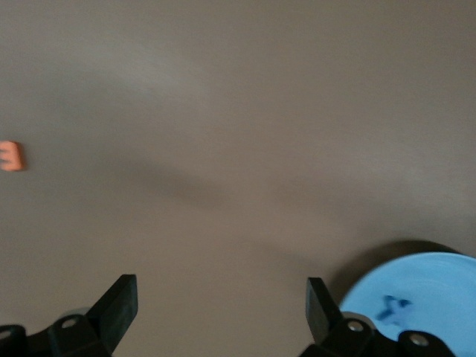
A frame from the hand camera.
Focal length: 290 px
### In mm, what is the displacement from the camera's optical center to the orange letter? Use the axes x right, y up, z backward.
(-255, 32, -317)

